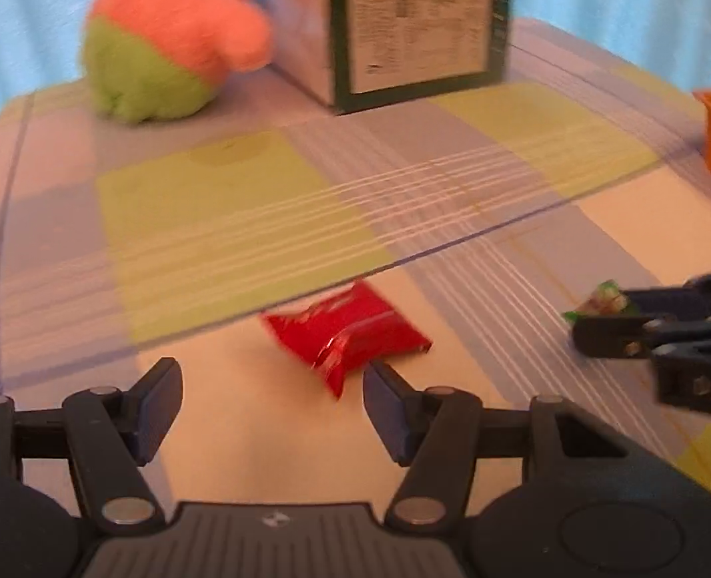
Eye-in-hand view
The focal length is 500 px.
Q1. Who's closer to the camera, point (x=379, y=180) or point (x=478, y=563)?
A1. Point (x=478, y=563) is closest.

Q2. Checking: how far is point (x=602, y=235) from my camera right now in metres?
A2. I'd estimate 0.305 m.

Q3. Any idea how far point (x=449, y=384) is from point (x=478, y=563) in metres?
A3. About 0.174 m.

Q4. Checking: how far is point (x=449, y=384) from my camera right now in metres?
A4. Roughly 0.226 m.

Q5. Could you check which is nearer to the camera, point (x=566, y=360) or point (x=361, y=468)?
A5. Point (x=361, y=468), I think.

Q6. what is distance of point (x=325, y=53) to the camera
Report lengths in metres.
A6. It's about 0.372 m away.

